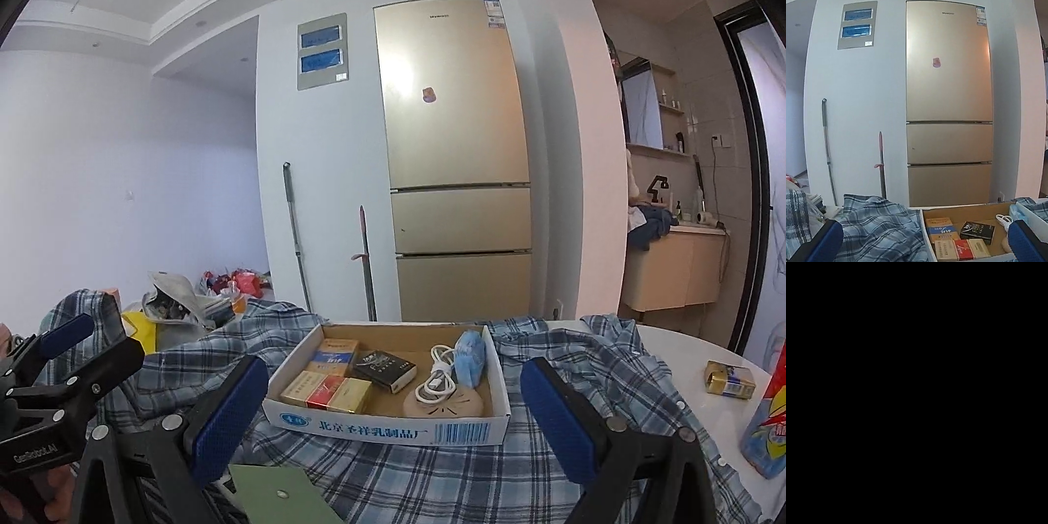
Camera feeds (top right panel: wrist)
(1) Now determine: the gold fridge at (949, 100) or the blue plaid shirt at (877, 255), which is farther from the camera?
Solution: the gold fridge
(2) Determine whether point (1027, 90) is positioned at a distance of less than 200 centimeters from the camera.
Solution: yes
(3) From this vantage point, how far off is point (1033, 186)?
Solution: roughly 129 centimeters
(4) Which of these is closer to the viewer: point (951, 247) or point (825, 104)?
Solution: point (951, 247)
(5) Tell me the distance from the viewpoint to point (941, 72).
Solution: roughly 114 centimeters
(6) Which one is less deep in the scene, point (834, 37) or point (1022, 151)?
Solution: point (1022, 151)
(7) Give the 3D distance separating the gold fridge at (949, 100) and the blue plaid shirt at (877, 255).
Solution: roughly 100 centimeters
